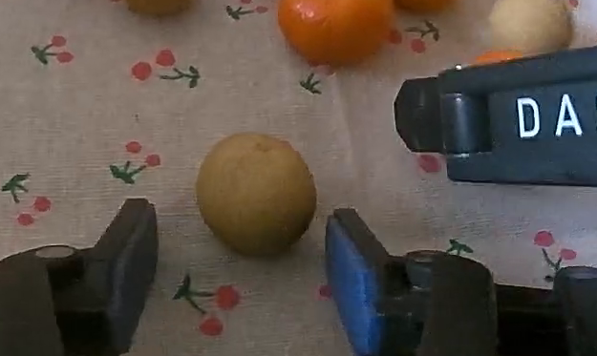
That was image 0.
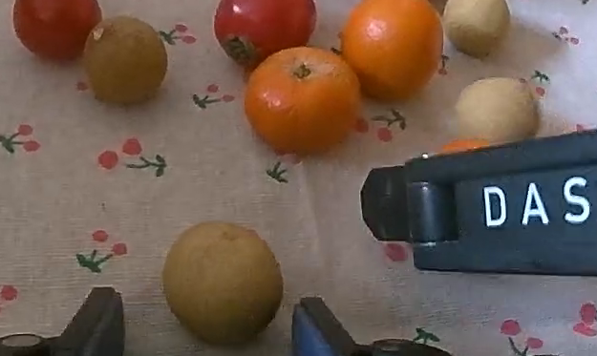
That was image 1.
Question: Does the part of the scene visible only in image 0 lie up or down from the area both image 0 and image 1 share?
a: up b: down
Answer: b

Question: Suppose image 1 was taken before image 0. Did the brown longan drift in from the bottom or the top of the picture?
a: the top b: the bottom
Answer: b

